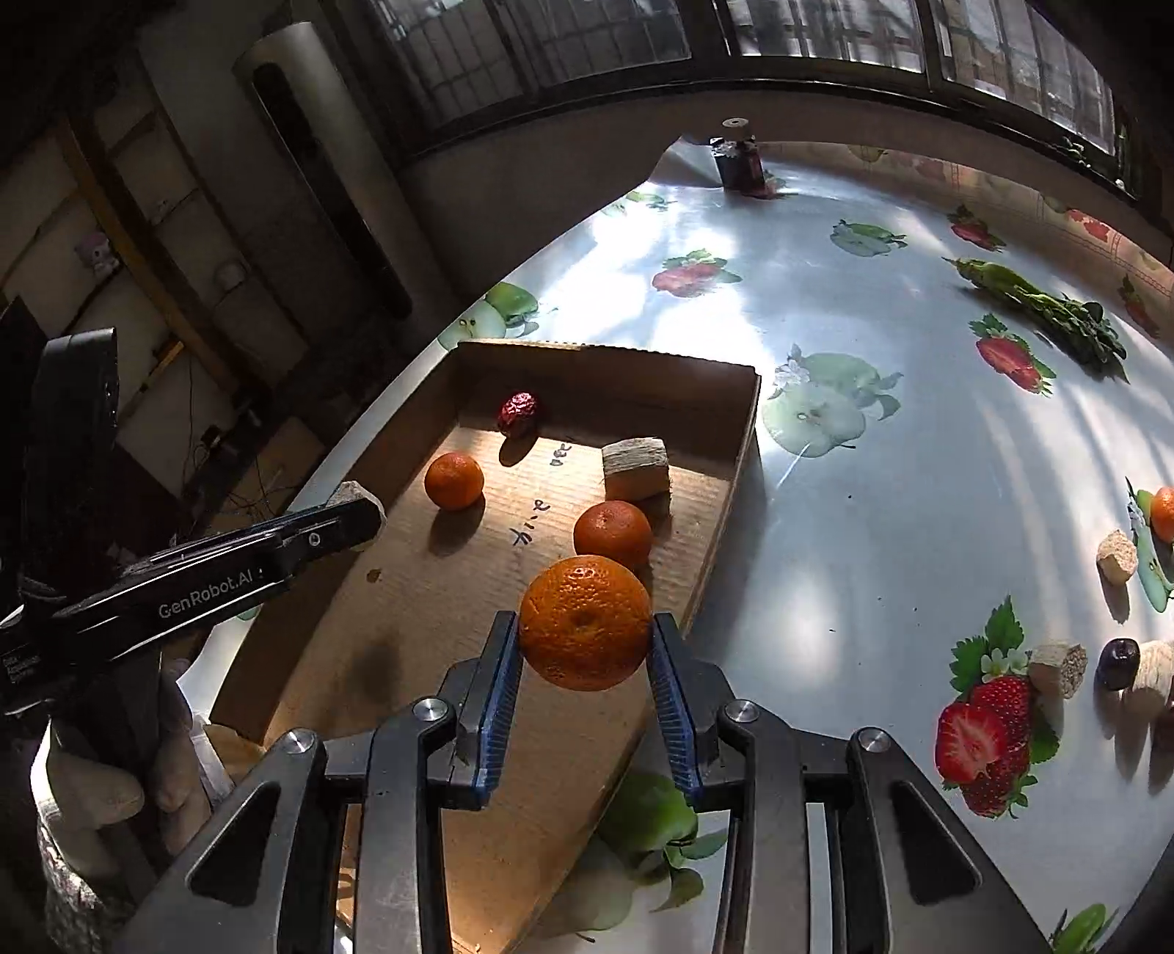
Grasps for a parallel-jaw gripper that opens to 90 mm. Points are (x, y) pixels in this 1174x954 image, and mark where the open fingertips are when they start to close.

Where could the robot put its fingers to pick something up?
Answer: [[431, 537], [495, 452]]

